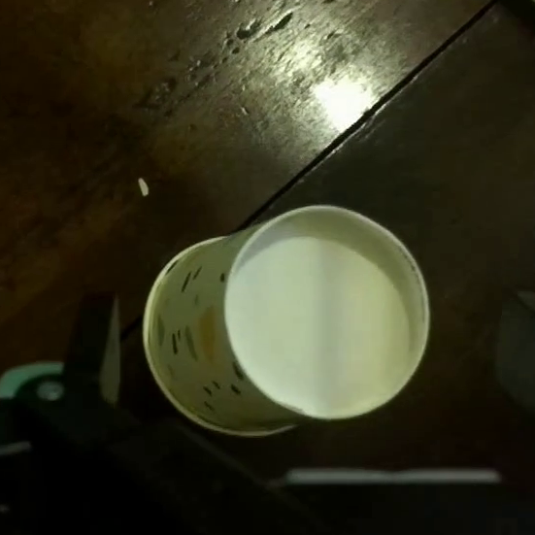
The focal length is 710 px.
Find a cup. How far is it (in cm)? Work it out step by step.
Location: (285, 323)
Endpoints: (254, 226), (318, 419)
Size in the image = sqrt((318 - 254)**2 + (419 - 226)**2) = 203 px
Actual size ~ 5.5 cm
Distance = focal length * actual size / size in the image = 710 * 5.5 / 203 = 19.2 cm
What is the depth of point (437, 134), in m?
0.339
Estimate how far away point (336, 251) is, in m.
0.205
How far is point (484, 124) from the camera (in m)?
0.342
